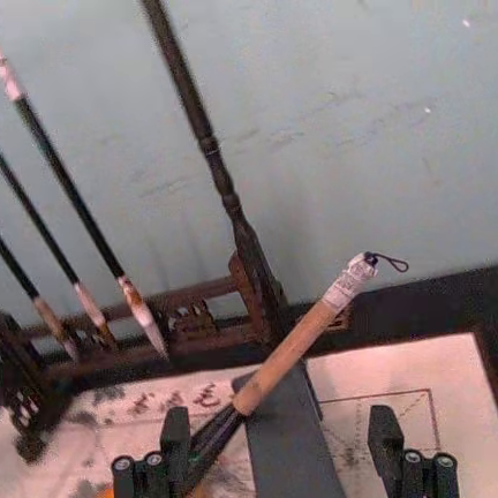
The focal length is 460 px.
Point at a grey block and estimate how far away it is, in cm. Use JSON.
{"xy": [296, 478], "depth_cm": 22.7}
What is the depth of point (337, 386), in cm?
35.5
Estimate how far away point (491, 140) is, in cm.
36.5
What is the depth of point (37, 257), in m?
0.520
